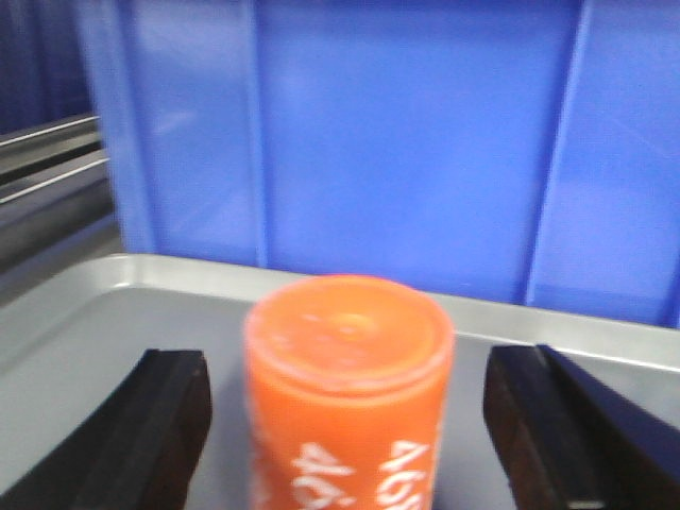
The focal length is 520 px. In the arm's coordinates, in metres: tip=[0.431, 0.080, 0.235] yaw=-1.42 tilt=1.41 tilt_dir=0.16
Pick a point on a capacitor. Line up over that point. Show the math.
Capacitor: pixel (347, 372)
Where the gripper would land: (341, 367)
Error right in the image: about 0.001 m
Error up in the image: about -0.014 m
Image right, in the arm's axes = (cos(yaw), sin(yaw)) = (cos(-1.42), sin(-1.42)) = (0.150, -0.989)
Image up, in the arm's axes = (-sin(yaw), cos(yaw)) = (0.989, 0.150)
Move = error right * image right + error up * image up = 0.001 * (0.150, -0.989) + (-0.014) * (0.989, 0.150) = (-0.014, -0.003) m
Target = tip + move = (0.431, 0.080) + (-0.014, -0.003) = (0.417, 0.077) m
Length of the move = sqrt((-0.014)^2 + (-0.003)^2) = 0.014 m
Lined up to begin with (within 0.02 m)? 0.014 < 0.02, so yes
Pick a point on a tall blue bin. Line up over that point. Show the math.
Tall blue bin: pixel (404, 139)
Where the gripper would land: (341, 367)
Error right in the image: about 0.029 m
Error up in the image: about 0.142 m
Image right, in the arm's axes = (cos(yaw), sin(yaw)) = (cos(-1.42), sin(-1.42)) = (0.150, -0.989)
Image up, in the arm's axes = (-sin(yaw), cos(yaw)) = (0.989, 0.150)
Move = error right * image right + error up * image up = 0.029 * (0.150, -0.989) + 0.142 * (0.989, 0.150) = (0.145, -0.007) m
Target = tip + move = (0.431, 0.080) + (0.145, -0.007) = (0.576, 0.073) m
Length of the move = sqrt(0.145^2 + (-0.007)^2) = 0.145 m
Lined up to begin with (within 0.02 m)? 0.145 >= 0.02, so no
